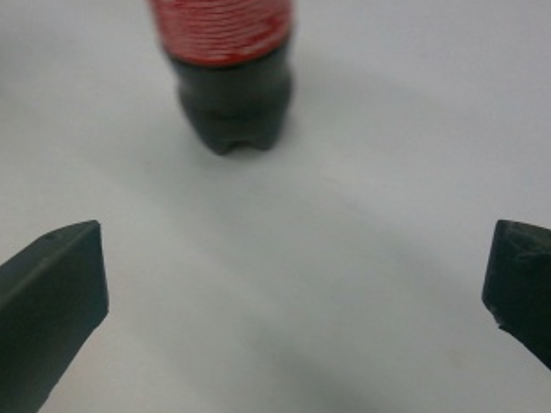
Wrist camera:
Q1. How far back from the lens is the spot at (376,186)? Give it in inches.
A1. Somewhere near 7.9 in.

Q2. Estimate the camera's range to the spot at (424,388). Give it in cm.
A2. 15.3 cm.

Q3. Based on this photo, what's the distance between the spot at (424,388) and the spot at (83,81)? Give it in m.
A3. They're about 0.263 m apart.

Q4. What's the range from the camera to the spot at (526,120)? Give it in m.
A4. 0.220 m from the camera.

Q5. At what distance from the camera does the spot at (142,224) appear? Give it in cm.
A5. 19.5 cm from the camera.

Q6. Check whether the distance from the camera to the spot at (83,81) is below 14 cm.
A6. Nope.

